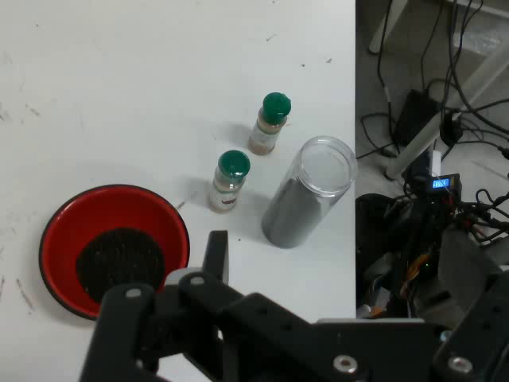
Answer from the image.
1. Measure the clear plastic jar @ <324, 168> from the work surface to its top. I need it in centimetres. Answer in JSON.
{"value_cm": 17.8}
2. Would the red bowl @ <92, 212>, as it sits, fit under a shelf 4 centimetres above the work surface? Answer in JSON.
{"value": false}
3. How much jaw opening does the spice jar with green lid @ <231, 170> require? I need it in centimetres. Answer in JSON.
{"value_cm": 3.5}
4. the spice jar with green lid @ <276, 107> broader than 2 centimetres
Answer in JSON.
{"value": true}
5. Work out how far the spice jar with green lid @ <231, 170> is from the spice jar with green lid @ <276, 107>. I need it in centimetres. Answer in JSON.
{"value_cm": 10.9}
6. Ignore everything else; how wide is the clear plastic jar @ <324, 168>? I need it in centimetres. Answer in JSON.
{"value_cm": 6.0}
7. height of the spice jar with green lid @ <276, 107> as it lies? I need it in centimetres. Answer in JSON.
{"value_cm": 10.1}
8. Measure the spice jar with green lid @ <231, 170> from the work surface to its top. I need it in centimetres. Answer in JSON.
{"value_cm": 10.2}
